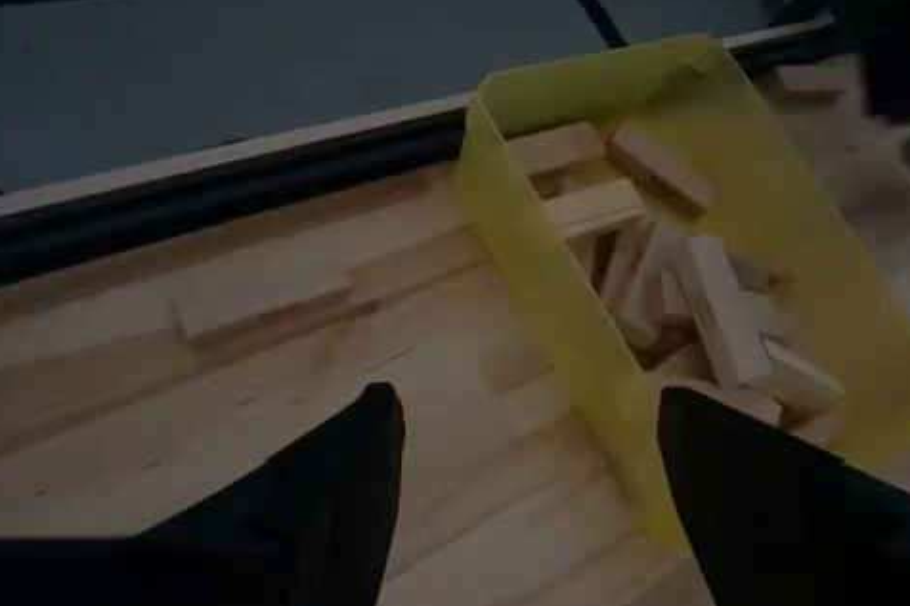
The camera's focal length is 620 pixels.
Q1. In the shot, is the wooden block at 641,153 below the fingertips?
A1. Nope.

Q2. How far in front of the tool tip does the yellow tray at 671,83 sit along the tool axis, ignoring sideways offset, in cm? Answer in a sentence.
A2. Looking down the gripper's axis, the fingertips are behind the yellow tray at 671,83 by 32.8 centimeters.

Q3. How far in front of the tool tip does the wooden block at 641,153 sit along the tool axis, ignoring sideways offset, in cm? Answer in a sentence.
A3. Looking down the gripper's axis, the fingertips are behind the wooden block at 641,153 by 30.2 centimeters.

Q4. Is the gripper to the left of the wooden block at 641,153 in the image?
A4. Yep

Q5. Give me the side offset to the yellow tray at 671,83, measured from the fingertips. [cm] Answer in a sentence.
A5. The horizontal offset in the image from the tool tip to the yellow tray at 671,83 is 11.1 centimeters right.

